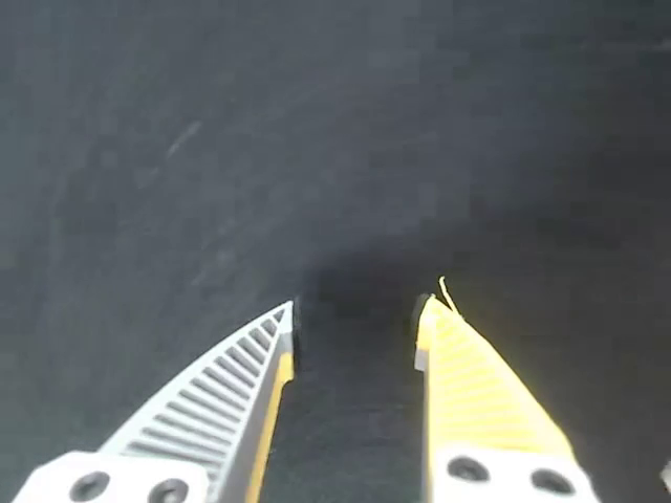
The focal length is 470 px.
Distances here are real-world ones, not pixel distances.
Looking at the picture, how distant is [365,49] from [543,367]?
0.106 metres

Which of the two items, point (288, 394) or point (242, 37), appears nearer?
point (242, 37)

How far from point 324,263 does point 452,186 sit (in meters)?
0.043

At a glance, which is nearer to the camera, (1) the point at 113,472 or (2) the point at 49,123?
(1) the point at 113,472

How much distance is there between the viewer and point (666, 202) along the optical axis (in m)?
0.126

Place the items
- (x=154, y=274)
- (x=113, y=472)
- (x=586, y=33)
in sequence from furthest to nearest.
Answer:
(x=154, y=274), (x=586, y=33), (x=113, y=472)

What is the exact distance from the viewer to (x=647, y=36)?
0.376 feet

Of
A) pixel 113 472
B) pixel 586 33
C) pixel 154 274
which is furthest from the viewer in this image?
pixel 154 274

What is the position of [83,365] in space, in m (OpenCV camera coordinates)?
(-0.084, 0.038, 0.159)

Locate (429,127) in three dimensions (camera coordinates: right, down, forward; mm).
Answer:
(25, -33, 127)

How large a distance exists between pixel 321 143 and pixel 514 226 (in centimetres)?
5.8

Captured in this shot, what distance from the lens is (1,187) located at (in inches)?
5.53

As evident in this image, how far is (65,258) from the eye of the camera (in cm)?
14.6

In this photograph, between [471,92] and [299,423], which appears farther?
[299,423]

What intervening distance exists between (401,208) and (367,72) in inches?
1.46

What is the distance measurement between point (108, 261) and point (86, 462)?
0.271ft

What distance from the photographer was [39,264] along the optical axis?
148 millimetres

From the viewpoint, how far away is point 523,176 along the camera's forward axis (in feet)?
0.412

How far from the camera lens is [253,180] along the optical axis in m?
0.134

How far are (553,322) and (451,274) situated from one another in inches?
1.30

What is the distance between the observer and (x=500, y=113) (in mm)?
125

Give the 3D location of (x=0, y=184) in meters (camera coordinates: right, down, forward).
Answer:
(-0.099, -0.020, 0.140)

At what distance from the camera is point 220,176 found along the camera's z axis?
0.440ft
